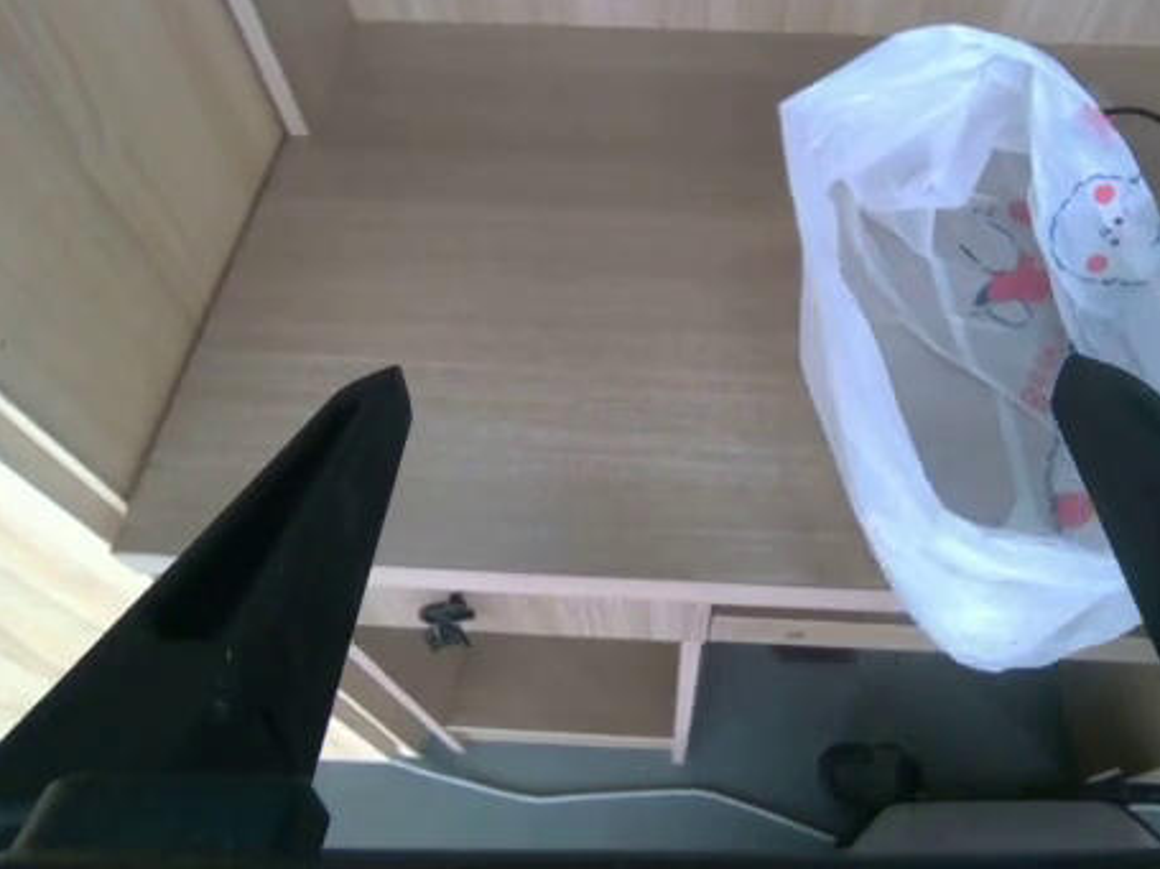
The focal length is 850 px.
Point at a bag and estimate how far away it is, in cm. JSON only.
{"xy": [982, 335], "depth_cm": 51.8}
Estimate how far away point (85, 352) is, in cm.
42.7
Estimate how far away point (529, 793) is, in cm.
104.8
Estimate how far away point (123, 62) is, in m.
0.441
